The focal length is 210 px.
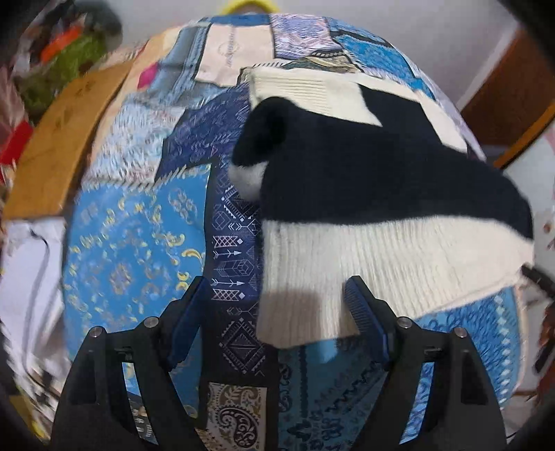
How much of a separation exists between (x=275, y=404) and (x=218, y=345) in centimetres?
5.2

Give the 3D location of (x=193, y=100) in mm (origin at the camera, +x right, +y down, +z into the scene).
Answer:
(-134, -197, 277)

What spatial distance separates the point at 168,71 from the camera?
0.294 metres

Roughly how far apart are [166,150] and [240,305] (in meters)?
0.195

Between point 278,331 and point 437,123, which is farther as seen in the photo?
point 437,123

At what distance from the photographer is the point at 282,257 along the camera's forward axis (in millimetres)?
116

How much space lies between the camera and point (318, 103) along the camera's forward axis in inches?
6.62

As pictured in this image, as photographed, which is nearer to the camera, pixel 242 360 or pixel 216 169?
pixel 242 360

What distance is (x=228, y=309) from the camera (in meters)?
0.126

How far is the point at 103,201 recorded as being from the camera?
17.3 centimetres

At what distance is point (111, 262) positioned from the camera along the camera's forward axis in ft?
0.524

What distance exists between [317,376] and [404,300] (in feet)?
0.225

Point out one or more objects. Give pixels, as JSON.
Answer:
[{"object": "wooden board", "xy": [66, 138]}]

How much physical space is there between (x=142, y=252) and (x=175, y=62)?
383 mm

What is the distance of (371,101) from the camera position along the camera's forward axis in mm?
179

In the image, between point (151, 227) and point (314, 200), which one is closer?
point (314, 200)

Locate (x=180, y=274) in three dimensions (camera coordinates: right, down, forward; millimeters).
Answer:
(-72, 37, 143)

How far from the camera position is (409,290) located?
4.35 inches
